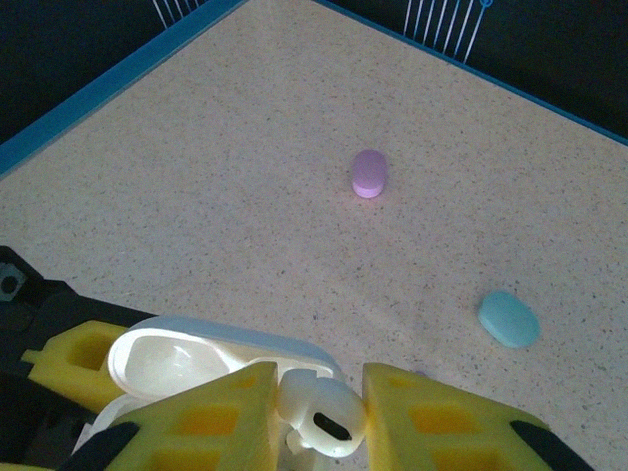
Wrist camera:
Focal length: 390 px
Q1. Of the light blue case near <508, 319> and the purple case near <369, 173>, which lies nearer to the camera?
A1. The light blue case

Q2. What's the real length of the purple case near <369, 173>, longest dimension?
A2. About 2.4 inches

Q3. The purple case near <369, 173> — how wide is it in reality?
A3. About 1.7 inches

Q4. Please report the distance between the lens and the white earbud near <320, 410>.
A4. About 3.2 inches

